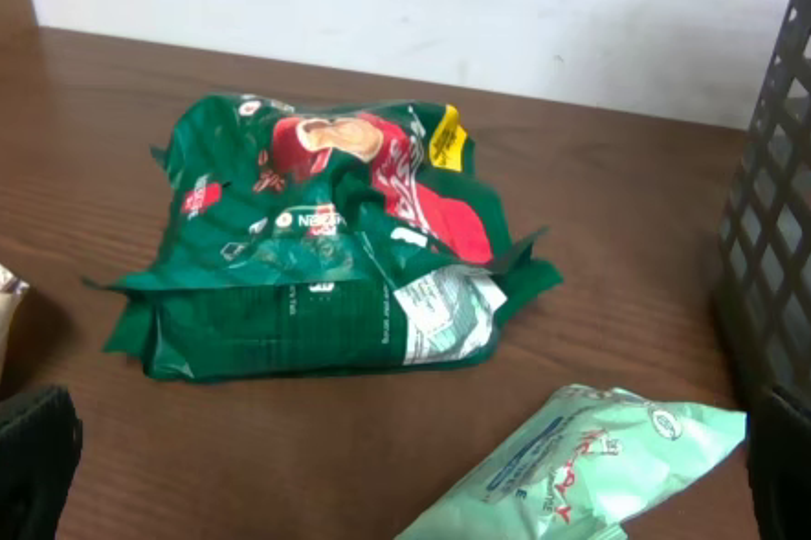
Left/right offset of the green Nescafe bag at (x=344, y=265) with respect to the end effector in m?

0.010m left

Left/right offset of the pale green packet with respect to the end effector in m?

0.088m right

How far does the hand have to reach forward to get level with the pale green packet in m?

0.084m

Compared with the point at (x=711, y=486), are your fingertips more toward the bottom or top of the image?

top

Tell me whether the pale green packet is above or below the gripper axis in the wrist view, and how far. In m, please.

0.100m down

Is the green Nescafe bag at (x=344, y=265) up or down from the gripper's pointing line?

down

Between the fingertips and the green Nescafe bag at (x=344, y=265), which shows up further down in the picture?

the fingertips

